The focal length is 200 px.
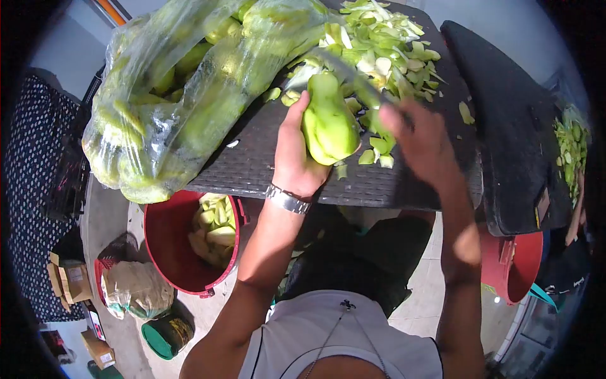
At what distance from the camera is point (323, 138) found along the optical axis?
0.24 m

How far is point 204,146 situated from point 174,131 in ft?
0.26

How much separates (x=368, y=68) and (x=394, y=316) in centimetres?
115.9

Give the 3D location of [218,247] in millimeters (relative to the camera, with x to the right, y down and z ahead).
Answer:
(-375, 265, 798)

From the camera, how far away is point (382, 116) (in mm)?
199

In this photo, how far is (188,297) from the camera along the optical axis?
3.117 feet

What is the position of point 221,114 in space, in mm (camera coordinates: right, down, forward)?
(-136, -125, 296)

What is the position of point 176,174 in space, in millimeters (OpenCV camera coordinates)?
(-212, -23, 281)

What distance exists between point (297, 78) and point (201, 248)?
0.81m

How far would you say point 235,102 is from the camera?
299mm

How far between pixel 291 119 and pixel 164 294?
1.26 meters

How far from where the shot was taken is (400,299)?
44.5 centimetres

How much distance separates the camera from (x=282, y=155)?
24.6 centimetres

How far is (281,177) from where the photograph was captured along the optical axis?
25.2cm

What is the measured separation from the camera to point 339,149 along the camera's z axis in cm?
23.5

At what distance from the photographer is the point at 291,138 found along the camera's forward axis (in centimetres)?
24.4

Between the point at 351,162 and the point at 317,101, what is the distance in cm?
13.9
